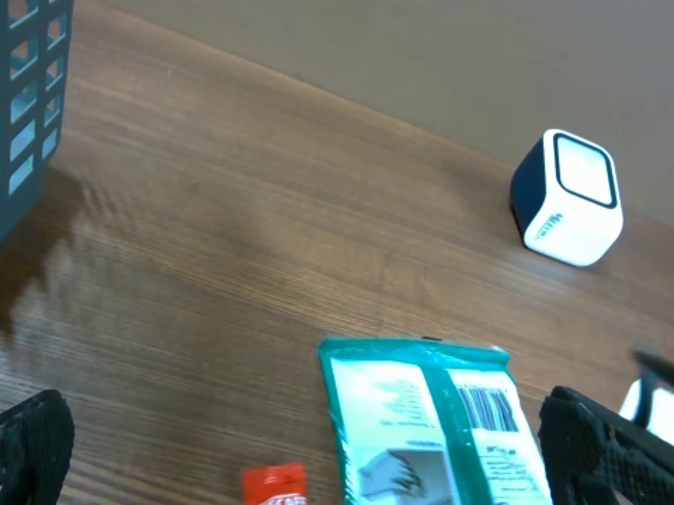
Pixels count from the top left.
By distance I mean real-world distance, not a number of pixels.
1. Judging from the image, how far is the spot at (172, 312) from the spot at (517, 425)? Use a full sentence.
The distance separating the spot at (172, 312) and the spot at (517, 425) is roughly 0.228 m.
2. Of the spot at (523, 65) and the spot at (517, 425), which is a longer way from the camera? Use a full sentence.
Comparing the spot at (523, 65) with the spot at (517, 425), the object at greater depth is the spot at (523, 65).
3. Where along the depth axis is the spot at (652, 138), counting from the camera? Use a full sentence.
Seen from the camera, the spot at (652, 138) lies at a depth of 0.595 m.
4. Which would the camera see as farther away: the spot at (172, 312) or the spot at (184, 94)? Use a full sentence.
For the spot at (172, 312) versus the spot at (184, 94), the deeper object is the spot at (184, 94).
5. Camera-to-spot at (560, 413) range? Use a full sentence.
From the viewpoint of this photo, the spot at (560, 413) is 0.089 m away.
